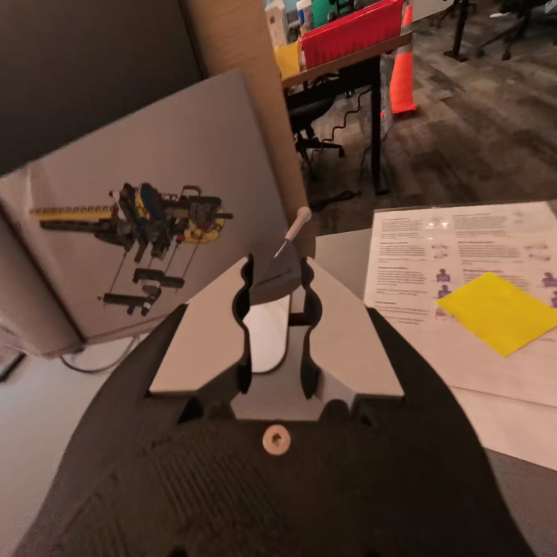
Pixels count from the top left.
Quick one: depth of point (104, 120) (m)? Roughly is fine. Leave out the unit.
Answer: 0.14
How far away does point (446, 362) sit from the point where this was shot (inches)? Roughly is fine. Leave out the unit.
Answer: 9
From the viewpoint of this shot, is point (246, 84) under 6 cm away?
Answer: Nope.
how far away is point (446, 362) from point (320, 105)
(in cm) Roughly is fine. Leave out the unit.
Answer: 205
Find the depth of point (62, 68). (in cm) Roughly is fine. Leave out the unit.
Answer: 13
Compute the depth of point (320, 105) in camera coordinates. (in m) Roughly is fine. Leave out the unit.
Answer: 1.74
